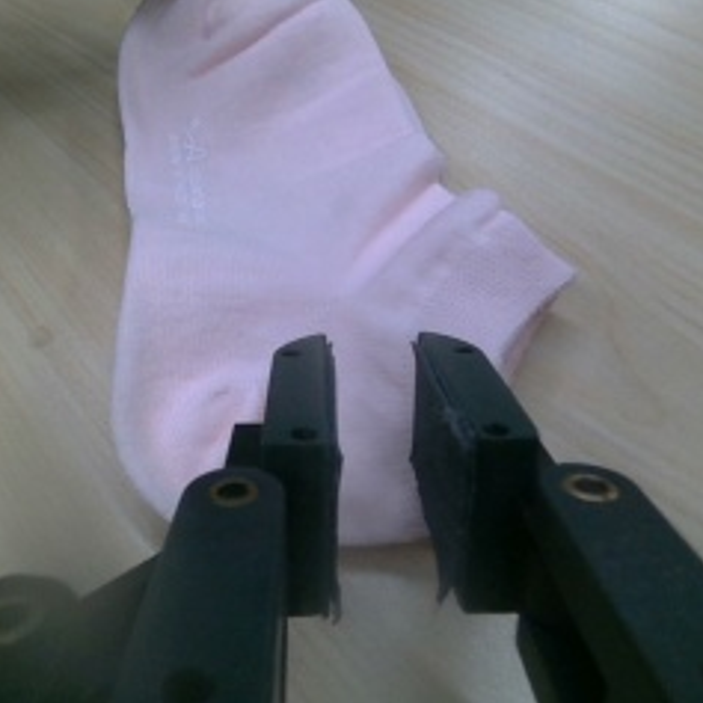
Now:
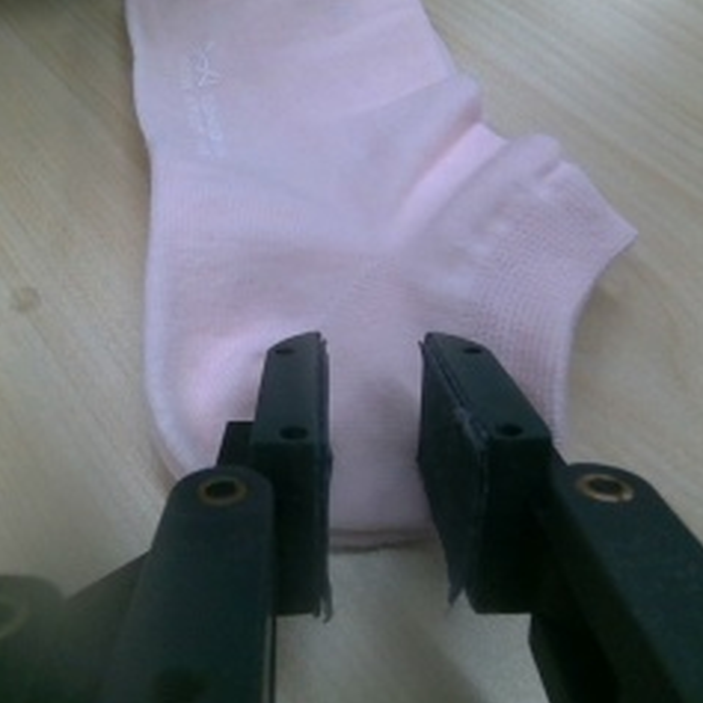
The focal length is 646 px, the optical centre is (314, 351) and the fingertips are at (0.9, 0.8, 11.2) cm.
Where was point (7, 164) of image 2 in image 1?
[24, 228]
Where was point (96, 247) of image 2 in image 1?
[100, 289]
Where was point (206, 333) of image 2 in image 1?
[171, 376]
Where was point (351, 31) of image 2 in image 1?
[323, 96]
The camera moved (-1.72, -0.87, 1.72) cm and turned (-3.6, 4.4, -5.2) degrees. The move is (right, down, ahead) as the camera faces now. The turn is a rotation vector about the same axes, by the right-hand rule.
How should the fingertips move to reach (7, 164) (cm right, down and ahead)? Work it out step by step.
In image 1: (24, 228)
Lens distortion: small
With the camera's turn undone = (24, 228) rotated by (3.6, -4.4, 5.2) degrees = (-28, 150)
Shift in x = -28 − 7 = -35 px
Pixels from centre = -28 − 314 = -342 px
Depth = (focal length × move right − pixels from centre × move ahead) / shift = (646 × (-1.72) − (-342) × 1.72) / (-35) = (-1111.12 − (-588.24)) / (-35) = -522.88 / (-35) = 14.9 cm
Right of the camera = (x − centre x) × depth / focal length = (7 − 314) × 14.9 / 646 = -7.1 cm
Down from the camera = (y − centre y) × depth / focal length = (164 − 351) × 14.9 / 646 = -4.3 cm
From the fingertips = (right, down, depth) − fingertips = (-7.1, -4.3, 14.9) − (0.9, 0.8, 11.2) = (-8.0, -5.1, 3.7) cm
Between the fingers? no
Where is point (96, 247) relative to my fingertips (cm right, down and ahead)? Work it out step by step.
In image 1: (100, 289)
Lens distortion: small
With the camera's turn undone = (100, 289) rotated by (3.6, -4.4, 5.2) degrees = (50, 223)
Shift in x = 50 − 96 = -46 px
Pixels from centre = 50 − 314 = -264 px
Depth = (focal length × move right − pixels from centre × move ahead) / shift = (646 × (-1.72) − (-264) × 1.72) / (-46) = (-1111.12 − (-454.08)) / (-46) = -657.04 / (-46) = 14.3 cm
Right of the camera = (x − centre x) × depth / focal length = (96 − 314) × 14.3 / 646 = -4.8 cm
Down from the camera = (y − centre y) × depth / focal length = (247 − 351) × 14.3 / 646 = -2.3 cm
From the fingertips = (right, down, depth) − fingertips = (-4.8, -2.3, 14.3) − (0.9, 0.8, 11.2) = (-5.7, -3.1, 3.1) cm
Between the fingers? no
